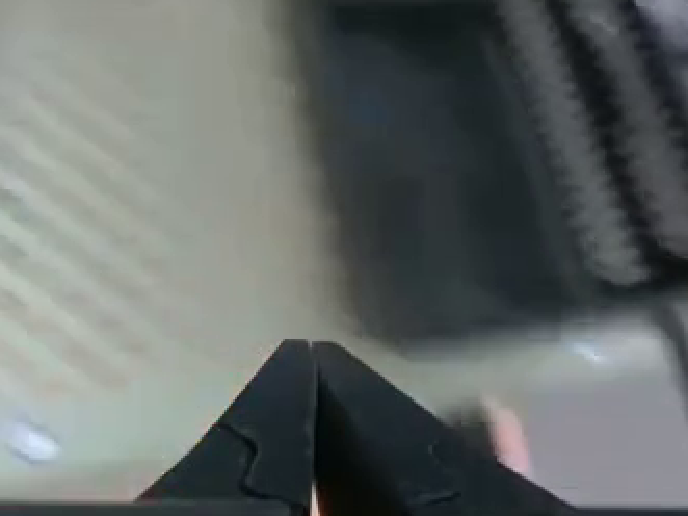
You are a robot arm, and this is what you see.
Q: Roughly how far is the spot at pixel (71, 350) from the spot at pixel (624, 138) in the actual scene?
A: around 17.8 centimeters
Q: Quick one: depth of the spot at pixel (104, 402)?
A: around 16.8 centimeters
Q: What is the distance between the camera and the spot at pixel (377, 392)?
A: around 8.5 centimeters
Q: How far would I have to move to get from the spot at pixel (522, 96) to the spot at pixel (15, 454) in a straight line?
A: around 20.0 centimeters
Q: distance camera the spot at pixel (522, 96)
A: around 24.8 centimeters
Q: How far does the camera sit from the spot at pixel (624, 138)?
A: around 22.4 centimeters
